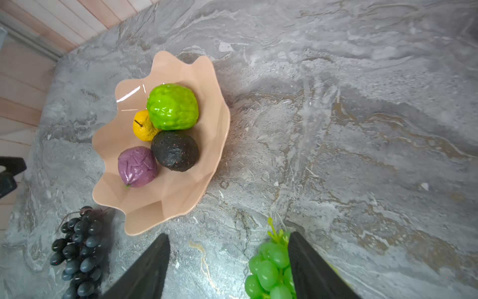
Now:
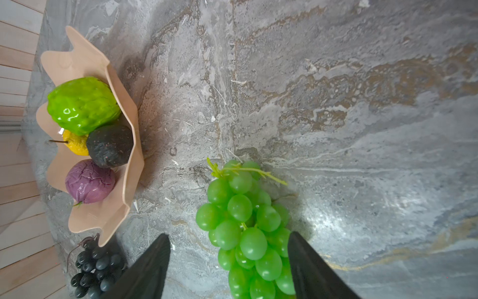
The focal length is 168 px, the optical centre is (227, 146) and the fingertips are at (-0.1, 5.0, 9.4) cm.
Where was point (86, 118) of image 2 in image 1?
[174, 121]
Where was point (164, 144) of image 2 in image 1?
[218, 173]
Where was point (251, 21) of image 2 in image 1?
[340, 140]
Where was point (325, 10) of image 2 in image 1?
[397, 172]
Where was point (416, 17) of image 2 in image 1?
[455, 217]
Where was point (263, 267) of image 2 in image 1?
out of view
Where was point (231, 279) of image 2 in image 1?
out of view
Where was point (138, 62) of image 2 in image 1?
[227, 99]
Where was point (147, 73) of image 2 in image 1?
[232, 112]
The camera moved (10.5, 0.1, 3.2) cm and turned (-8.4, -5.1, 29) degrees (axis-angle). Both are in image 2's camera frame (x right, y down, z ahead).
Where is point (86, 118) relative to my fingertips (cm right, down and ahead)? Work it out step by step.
Same point in image 1: (174, 121)
Lens distortion: small
Corrected for the turn = (174, 121) rotated by (8.4, 5.1, -29) degrees = (177, 123)
Parallax in x = 177 - 86 = 91 px
Pixels from centre = 177 - 227 = -50 px
Depth = (focal length * move right - pixels from centre * move ahead) / parallax = (168 * 10.5 - (-50) * 3.2) / 91 = (1764 - (-160)) / 91 = 1924 / 91 = 21.1 cm
Right of the camera = (x - centre x) * depth / focal length = (86 - 227) * 21.1 / 168 = -17.7 cm
Down from the camera = (y - centre y) * depth / focal length = (118 - 146) * 21.1 / 168 = -3.5 cm
From the fingertips = (right, down, depth) - fingertips = (-17.7, -3.5, 21.1) - (-0.1, 5.0, 9.4) = (-17.6, -8.5, 11.7) cm
Between the fingers? no
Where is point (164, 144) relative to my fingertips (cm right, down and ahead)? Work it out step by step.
Same point in image 1: (218, 173)
Lens distortion: small
Corrected for the turn = (218, 173) rotated by (8.4, 5.1, -29) degrees = (240, 146)
Parallax in x = 240 - 164 = 76 px
Pixels from centre = 240 - 227 = 13 px
Depth = (focal length * move right - pixels from centre * move ahead) / parallax = (168 * 10.5 - 13 * 3.2) / 76 = (1764 - 41.6) / 76 = 1722.4 / 76 = 22.7 cm
Right of the camera = (x - centre x) * depth / focal length = (164 - 227) * 22.7 / 168 = -8.5 cm
Down from the camera = (y - centre y) * depth / focal length = (144 - 146) * 22.7 / 168 = -0.3 cm
From the fingertips = (right, down, depth) - fingertips = (-8.5, -0.3, 22.7) - (-0.1, 5.0, 9.4) = (-8.4, -5.3, 13.3) cm
Between the fingers? no
